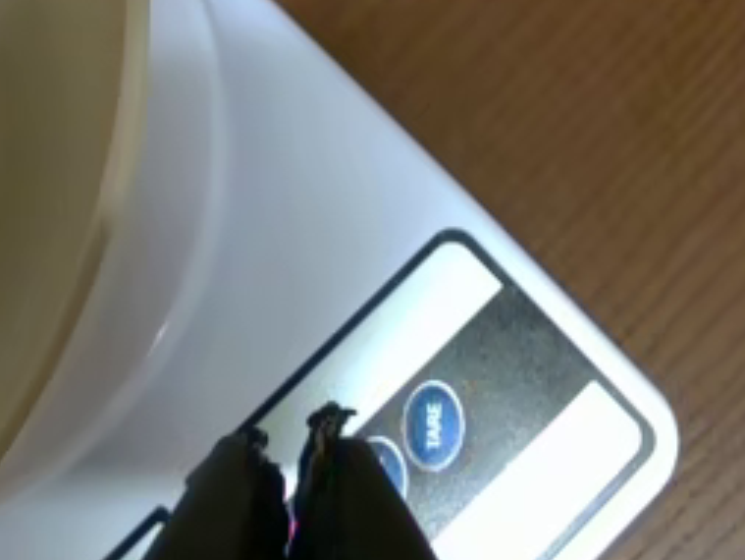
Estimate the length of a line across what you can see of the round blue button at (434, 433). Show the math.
Physical span ~ 1.6 cm
Endpoints: (434, 381), (434, 470)
Apparent span = 470 - 381 = 89 px
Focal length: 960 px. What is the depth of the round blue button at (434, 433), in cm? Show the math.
Depth = focal length * physical span / apparent span = 960 * 1.6 / 89 = 17.3 cm
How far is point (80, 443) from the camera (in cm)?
17.0
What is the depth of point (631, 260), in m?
0.195
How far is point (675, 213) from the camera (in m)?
0.196
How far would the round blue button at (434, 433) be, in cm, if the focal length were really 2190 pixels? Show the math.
Depth = focal length * physical span / apparent span = 2190 * 1.6 / 89 = 39.4 cm
